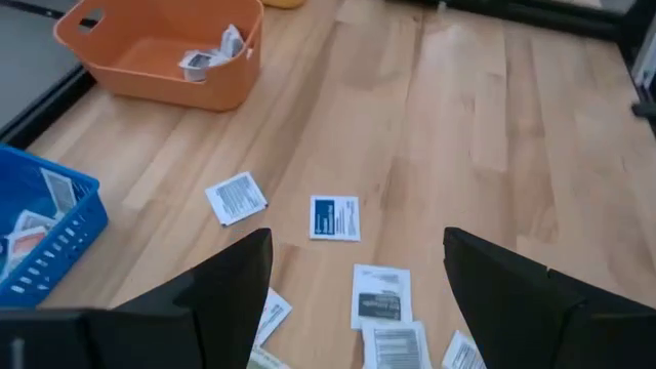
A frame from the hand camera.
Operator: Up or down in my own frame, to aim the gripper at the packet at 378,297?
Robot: down
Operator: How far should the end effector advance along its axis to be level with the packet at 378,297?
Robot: 14.5 cm
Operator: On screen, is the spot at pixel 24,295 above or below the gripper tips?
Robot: below
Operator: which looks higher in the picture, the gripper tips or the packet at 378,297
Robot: the gripper tips
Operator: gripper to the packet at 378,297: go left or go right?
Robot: right
